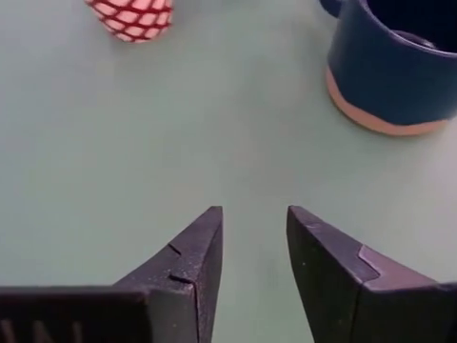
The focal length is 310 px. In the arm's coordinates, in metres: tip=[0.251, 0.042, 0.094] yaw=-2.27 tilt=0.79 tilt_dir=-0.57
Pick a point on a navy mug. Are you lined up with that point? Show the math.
Navy mug: pixel (425, 66)
Where the gripper would land if lowered straight down: (269, 264)
Offset right in the picture ≈ 0.089 m
Offset up in the picture ≈ 0.092 m
Picture right, in the arm's axes = (cos(yaw), sin(yaw)) = (cos(-2.27), sin(-2.27)) = (-0.644, -0.765)
Picture up, in the arm's axes = (-sin(yaw), cos(yaw)) = (0.765, -0.644)
Move = offset right * picture right + offset up * picture up = 0.089 * (-0.644, -0.765) + 0.092 * (0.765, -0.644) = (0.013, -0.127) m
Target = tip + move = (0.251, 0.042) + (0.013, -0.127) = (0.264, -0.085) m
Distance to move = sqrt(0.013^2 + (-0.127)^2) = 0.128 m
Lined up (within 0.02 m)? 0.128 >= 0.02, so no
